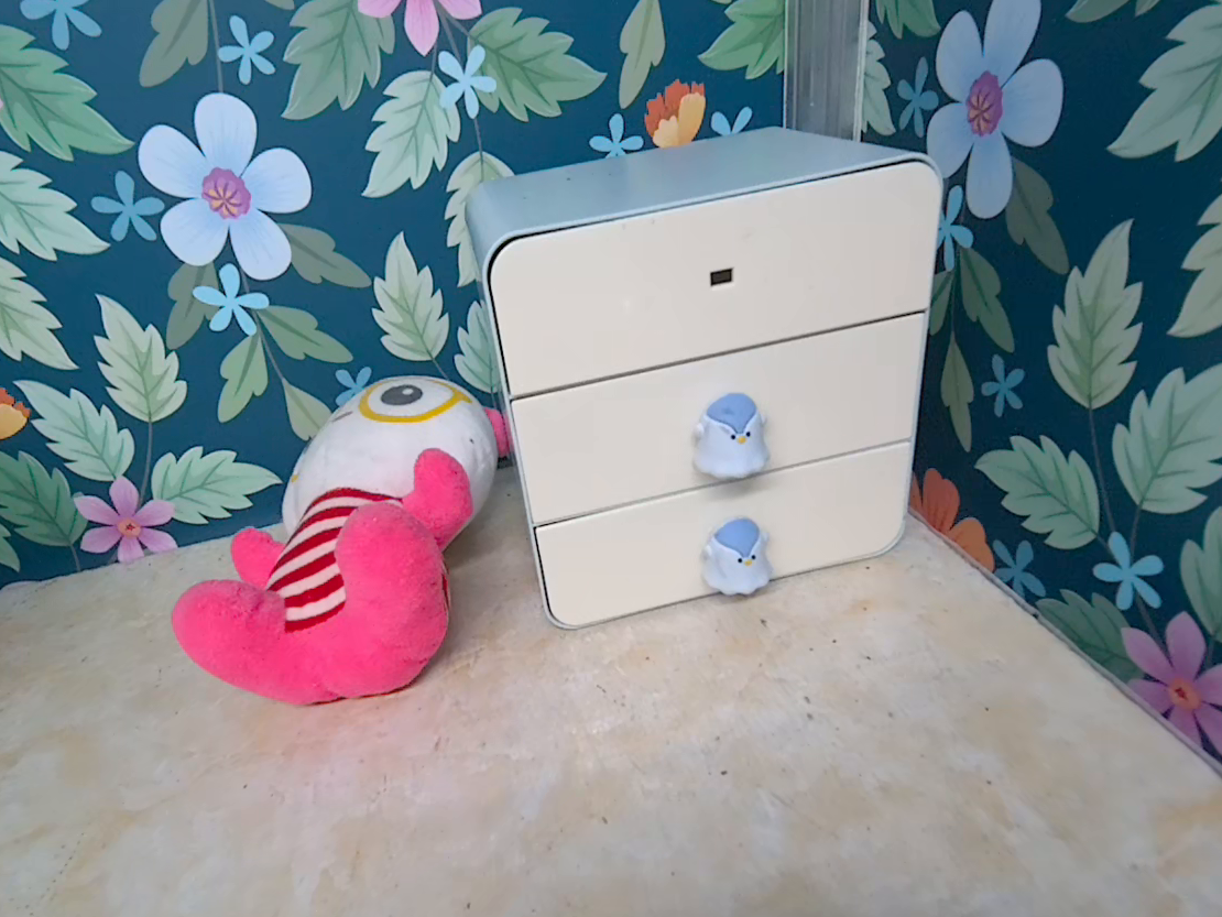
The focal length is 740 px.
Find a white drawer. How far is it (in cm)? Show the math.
Position in the image: (607, 295)
Edges: (497, 322), (935, 228)
Size in pixels = √((935 − 497)² + (322 − 228)²) = 448 px
Real size ≈ 17.7 cm
Depth = focal length × real size / size in pixels = 740 × 17.7 / 448 = 29.2 cm
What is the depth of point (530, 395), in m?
0.293
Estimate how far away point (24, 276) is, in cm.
41.8
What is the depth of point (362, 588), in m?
0.293
